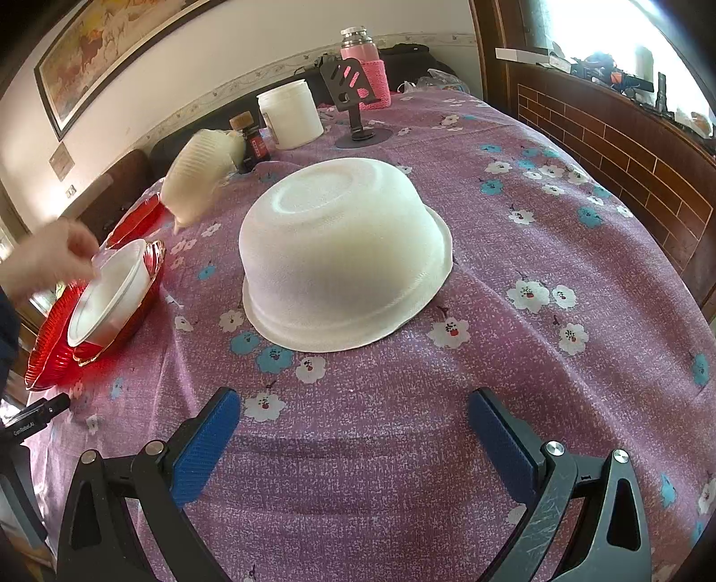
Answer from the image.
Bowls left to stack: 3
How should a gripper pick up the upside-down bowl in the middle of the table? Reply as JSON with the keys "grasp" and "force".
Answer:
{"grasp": "pinch the rim at one side", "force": "gentle"}
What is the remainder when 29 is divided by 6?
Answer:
Five
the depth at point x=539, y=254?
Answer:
Approximately 0.151 metres
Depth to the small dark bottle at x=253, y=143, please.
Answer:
Approximately 0.337 metres
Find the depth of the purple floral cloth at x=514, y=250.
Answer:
Approximately 0.158 metres
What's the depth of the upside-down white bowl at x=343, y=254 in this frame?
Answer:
Approximately 0.122 metres
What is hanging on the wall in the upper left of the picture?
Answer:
A framed picture
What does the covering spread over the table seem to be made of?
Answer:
It seems to be made of woven fabric.
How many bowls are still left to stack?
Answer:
There are 3 bowls left to stack.
